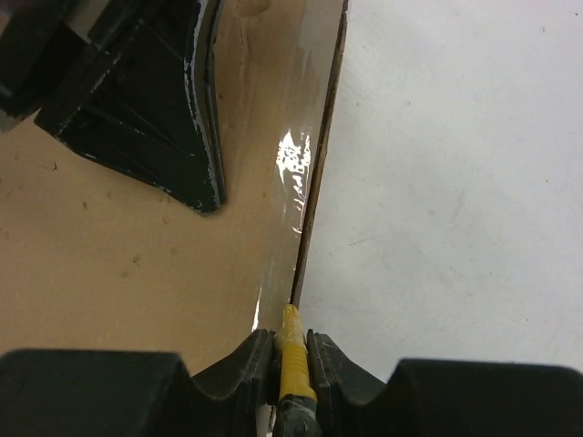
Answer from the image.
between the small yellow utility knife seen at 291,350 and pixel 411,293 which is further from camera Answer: Pixel 411,293
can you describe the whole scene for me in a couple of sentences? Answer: a black gripper at the bottom is holding a slim yellow tool up against a brown, cardboard-like surface with shiny clear tape along its edge. another black, angular part reaches in from the top left over the brown surface. the right side is a plain pale surface with a few faint marks.
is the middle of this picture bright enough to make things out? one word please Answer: yes
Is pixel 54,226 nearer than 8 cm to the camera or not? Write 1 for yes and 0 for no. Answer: 0
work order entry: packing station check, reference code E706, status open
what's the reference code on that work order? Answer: the reference code is E706.
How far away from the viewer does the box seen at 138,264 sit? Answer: Roughly 18.6 cm
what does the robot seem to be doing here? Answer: it looks like it's using a handheld tool to cut the tape on a cardboard box.
